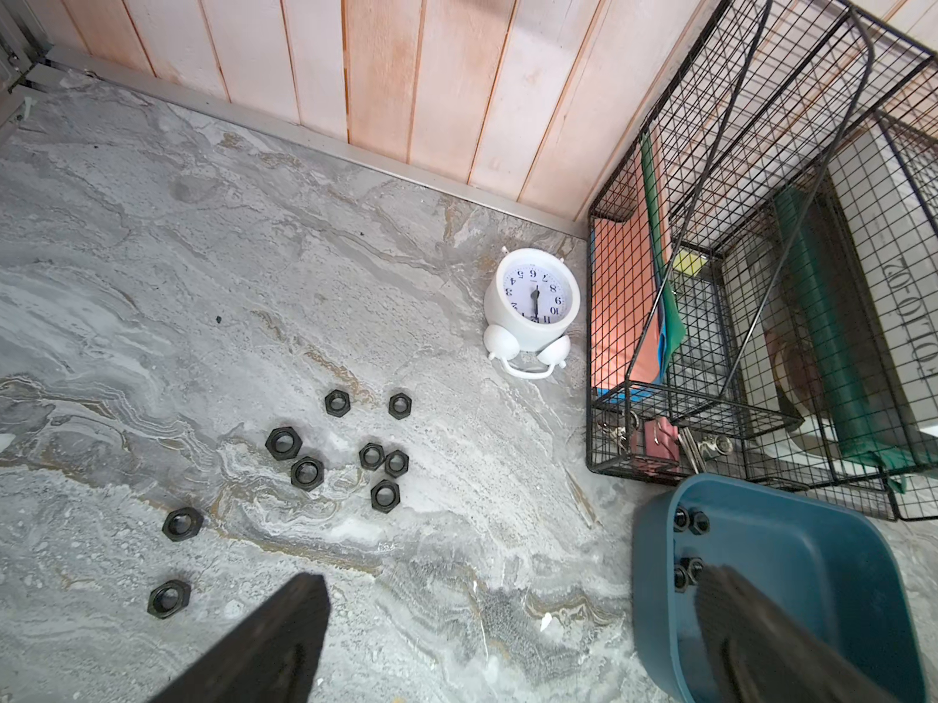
Q: Determine the left-right offset of the white alarm clock at pixel column 532, row 304 from the fingertips. Report lengths in cm. Use signs: + is right.
A: +1.9
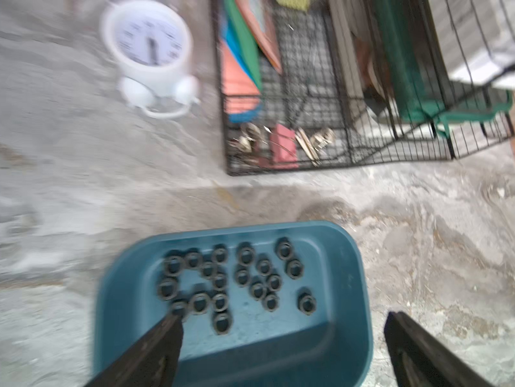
Q: Determine the left-right offset of the small white dial at pixel column 151, row 44 from the fingertips. Report lengths in cm. Positive means right.
A: -15.1
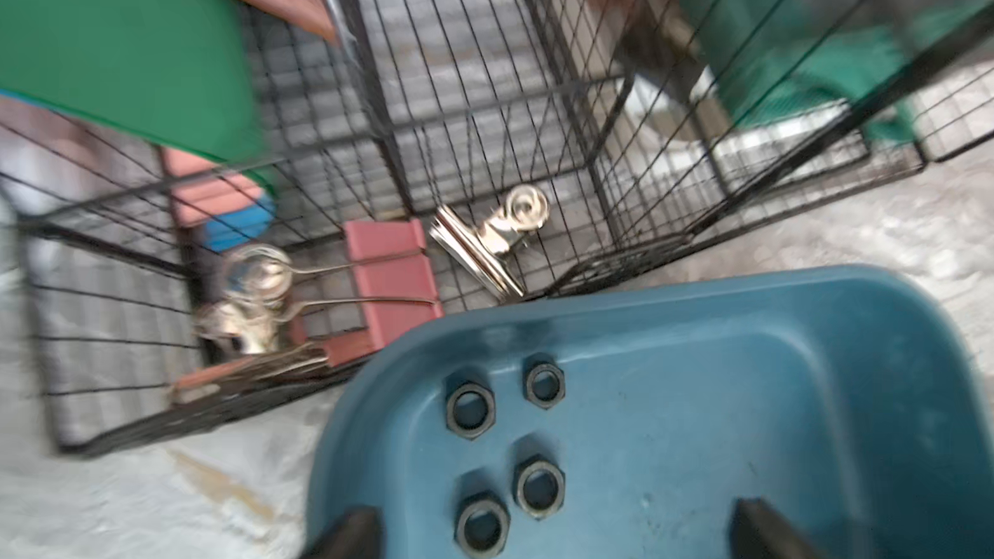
Q: Determine the left-right offset of the silver clip at pixel column 492, row 238 from the fingertips. Report lengths in cm. Use signs: + is right.
A: -2.8
